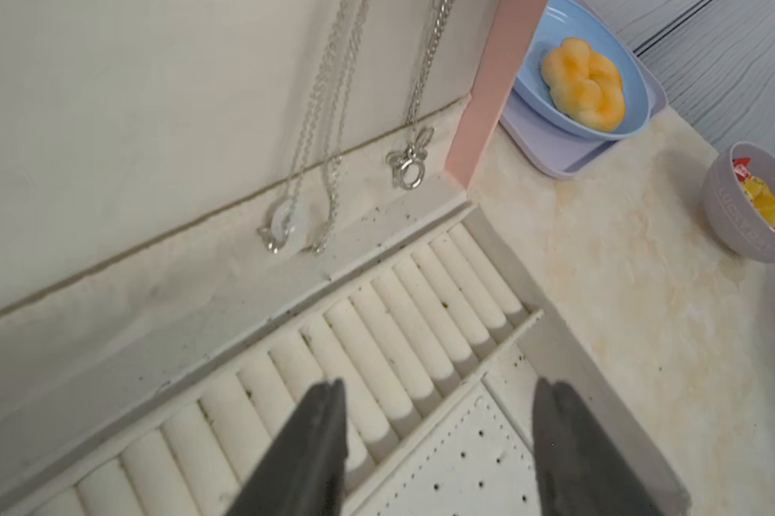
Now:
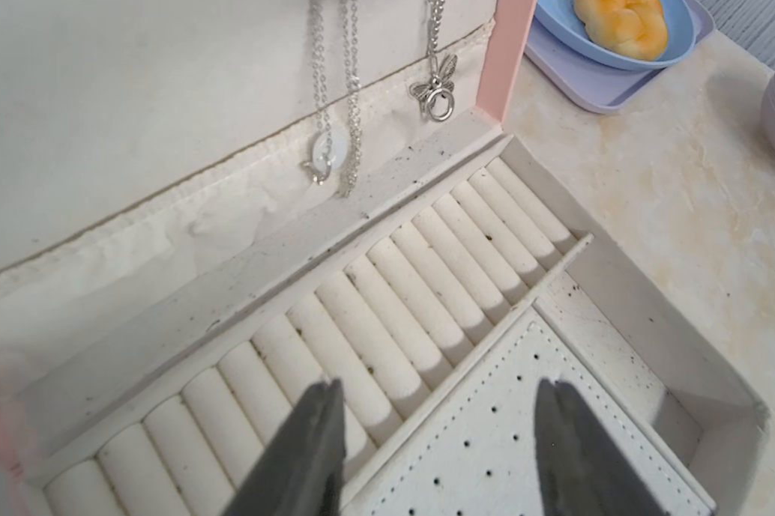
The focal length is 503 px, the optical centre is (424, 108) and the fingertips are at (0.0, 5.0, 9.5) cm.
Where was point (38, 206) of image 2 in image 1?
[1, 269]
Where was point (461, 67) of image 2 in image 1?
[435, 137]
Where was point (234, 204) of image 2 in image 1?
[200, 267]
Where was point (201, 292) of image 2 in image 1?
[154, 350]
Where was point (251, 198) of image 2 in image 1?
[218, 261]
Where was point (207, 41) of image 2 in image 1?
[201, 122]
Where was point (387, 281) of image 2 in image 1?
[342, 345]
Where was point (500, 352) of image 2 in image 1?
[446, 427]
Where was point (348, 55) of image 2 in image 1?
[334, 129]
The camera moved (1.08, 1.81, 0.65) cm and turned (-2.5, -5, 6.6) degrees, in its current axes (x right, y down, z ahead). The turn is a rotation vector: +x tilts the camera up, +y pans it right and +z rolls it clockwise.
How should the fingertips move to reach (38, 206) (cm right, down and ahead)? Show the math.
Match in image 1: (1, 269)
Lens distortion: small
Corrected for the turn = (1, 269) rotated by (2.5, 5, -6.6) degrees = (94, 277)
Parallax in y = 277 − 206 = 71 px
Pixels from centre = 277 − 108 = 169 px
Depth = (focal length × move down − pixels from centre × move ahead) / parallax = (503 × 1.81 − 169 × 0.65) / 71 = (910.43 − 109.85) / 71 = 800.58 / 71 = 11.3 cm
Right of the camera ≈ -8.7 cm
Down from the camera ≈ 2.0 cm
From the fingertips = (right, down, depth) − fingertips = (-8.7, 2.0, 11.3) − (0.0, 5.0, 9.5) = (-8.7, -3.0, 1.8) cm
Is that point where the fingertips would close? no
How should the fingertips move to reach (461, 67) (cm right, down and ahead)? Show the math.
Match in image 1: (435, 137)
Lens distortion: small, but non-square pixels can throw off triangulation
Depth by eye ≈ 24.2 cm
Right of the camera = (x − centre x) × depth / focal length = (461 − 424) × 24.2 / 503 = 1.8 cm
Down from the camera = (y − centre y) × depth / focal length = (67 − 108) × 24.2 / 503 = -2.0 cm
From the fingertips = (right, down, depth) − fingertips = (1.8, -2.0, 24.2) − (0.0, 5.0, 9.5) = (1.8, -7.0, 14.7) cm
Is that point where the fingertips would close? no
